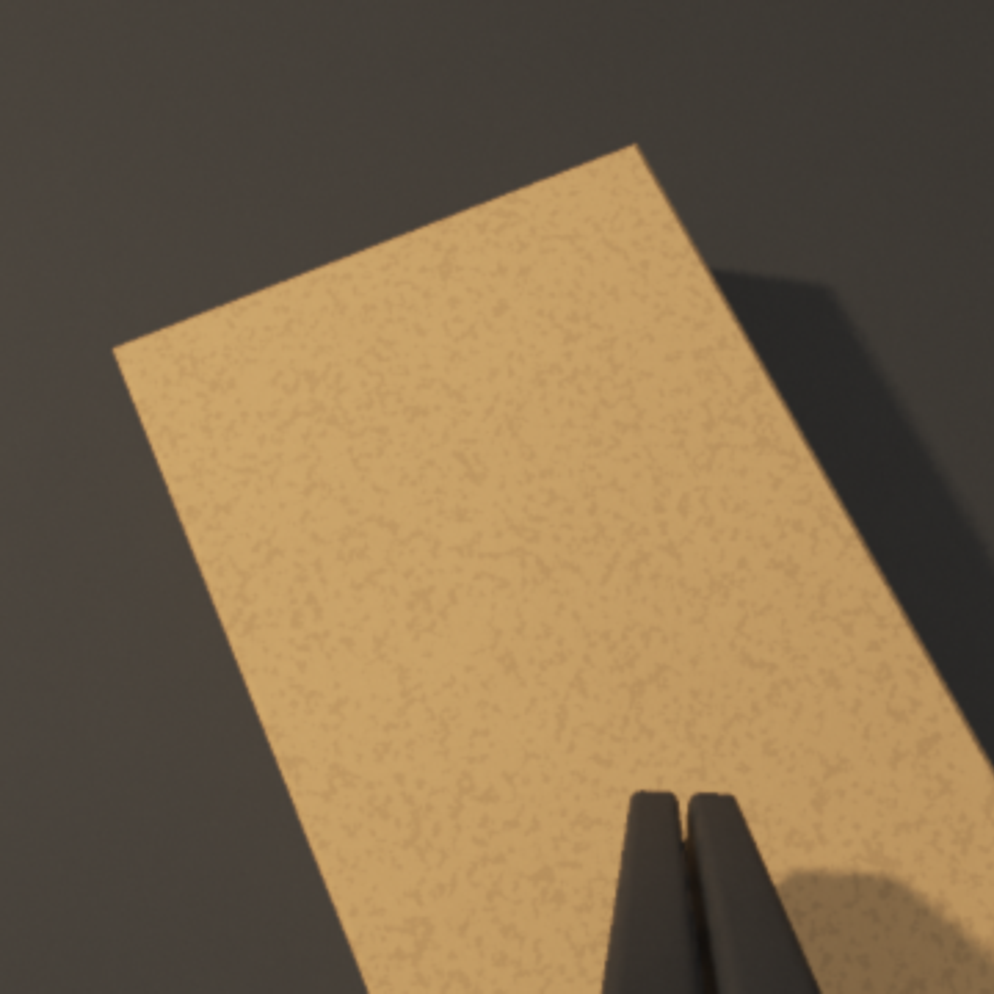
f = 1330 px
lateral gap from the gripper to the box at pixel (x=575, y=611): 0.010 meters left
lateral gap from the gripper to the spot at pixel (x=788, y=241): 0.020 meters right
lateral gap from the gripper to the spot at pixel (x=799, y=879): 0.013 meters right
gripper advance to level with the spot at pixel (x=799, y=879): 0.010 meters
